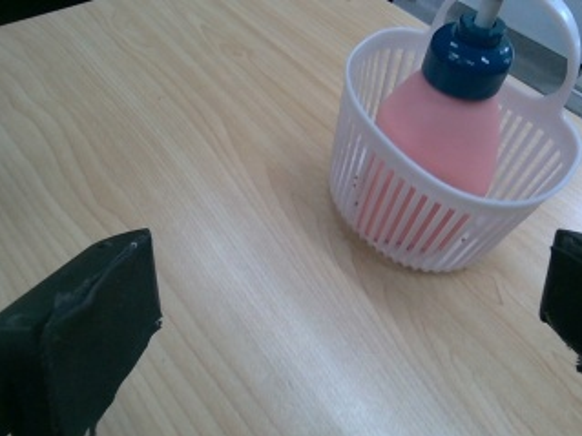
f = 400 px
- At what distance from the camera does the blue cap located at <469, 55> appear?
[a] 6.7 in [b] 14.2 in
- [a] 6.7 in
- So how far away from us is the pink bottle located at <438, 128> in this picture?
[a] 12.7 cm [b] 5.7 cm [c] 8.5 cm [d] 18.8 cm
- [d] 18.8 cm
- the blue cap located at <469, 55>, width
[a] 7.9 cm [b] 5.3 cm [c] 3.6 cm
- [c] 3.6 cm
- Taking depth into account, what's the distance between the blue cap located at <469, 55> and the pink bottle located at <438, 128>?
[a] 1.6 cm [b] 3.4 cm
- [b] 3.4 cm
